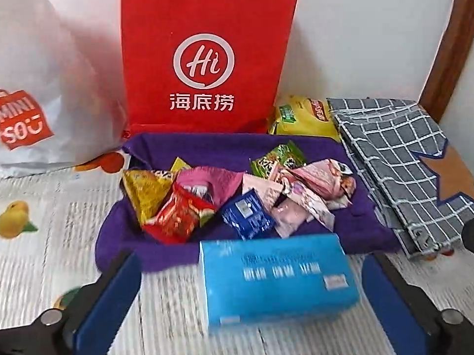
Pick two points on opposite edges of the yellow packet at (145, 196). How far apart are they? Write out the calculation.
Physical size ~ 6.2 cm
Opposite edges: (143, 223), (148, 170)
Apparent size = sqrt((148 - 143)**2 + (223 - 170)**2) = 53 px
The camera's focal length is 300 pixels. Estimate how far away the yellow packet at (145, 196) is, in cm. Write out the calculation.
Depth = focal length * physical size / apparent size = 300 * 6.2 / 53 = 35.1 cm
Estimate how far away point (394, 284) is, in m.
0.087
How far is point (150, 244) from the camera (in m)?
0.309
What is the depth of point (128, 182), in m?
0.317
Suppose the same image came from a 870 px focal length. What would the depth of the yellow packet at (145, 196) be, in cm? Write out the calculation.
Depth = focal length * physical size / apparent size = 870 * 6.2 / 53 = 101.8 cm
